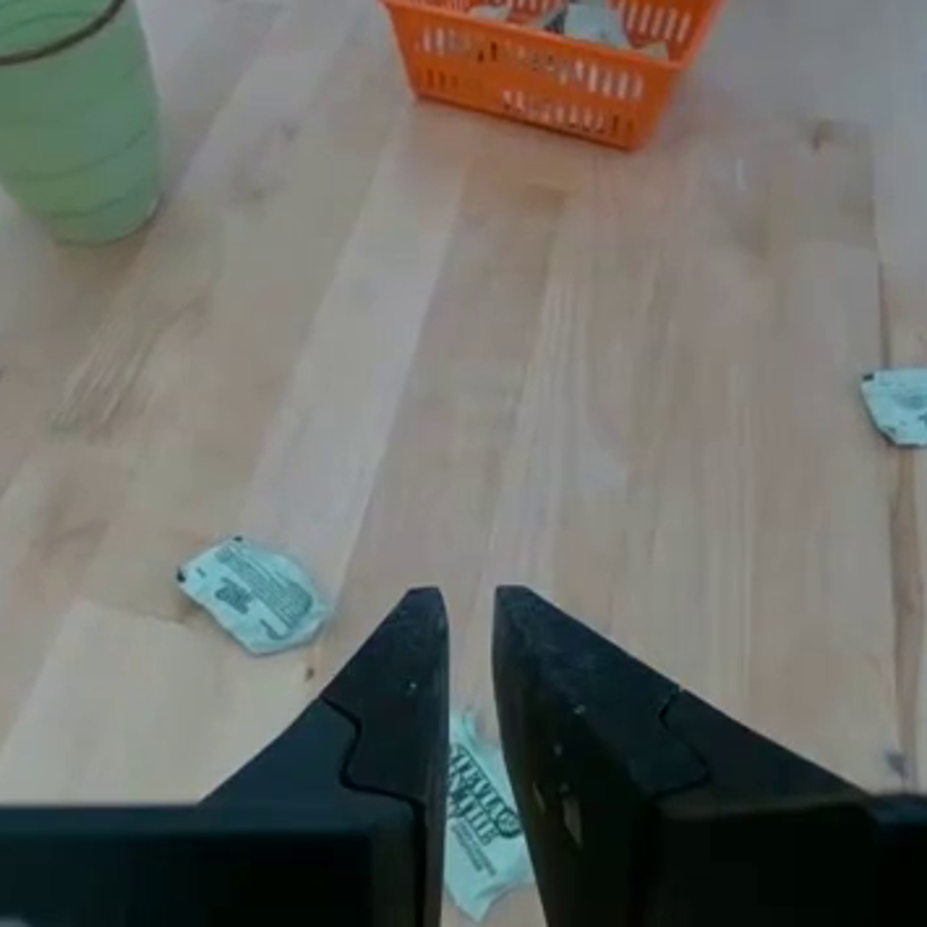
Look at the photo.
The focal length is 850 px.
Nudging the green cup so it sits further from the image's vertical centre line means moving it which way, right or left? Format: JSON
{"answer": "left"}
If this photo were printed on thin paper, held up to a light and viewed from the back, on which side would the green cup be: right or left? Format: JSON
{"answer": "right"}
